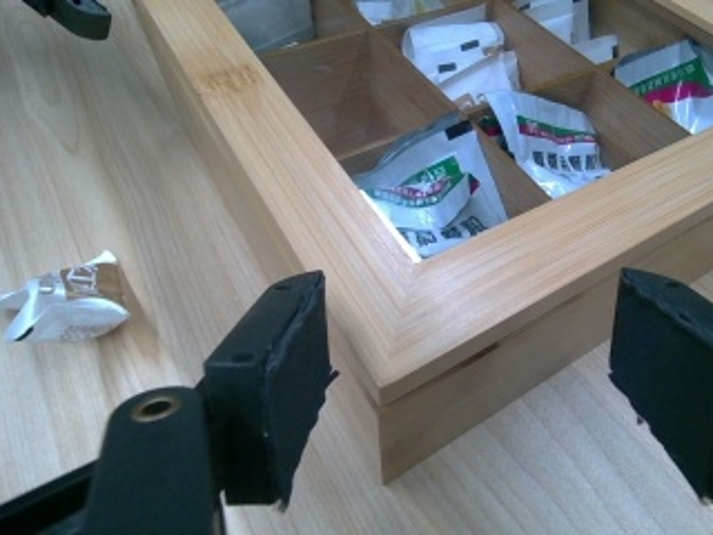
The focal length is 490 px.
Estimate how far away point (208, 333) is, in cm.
20.3
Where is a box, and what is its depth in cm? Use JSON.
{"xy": [580, 168], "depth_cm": 20.0}
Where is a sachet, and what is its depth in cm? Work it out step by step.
Location: (63, 302)
Opposite edges: (6, 330), (124, 285)
Apparent span = sqrt((124 - 6)^2 + (330 - 285)^2) = 126 px
Actual span: about 4.5 cm
Distance from the camera = focal length * actual span / apparent span = 490 * 4.5 / 126 = 17.5 cm
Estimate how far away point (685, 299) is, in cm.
8.3
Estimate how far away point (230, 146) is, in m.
0.15
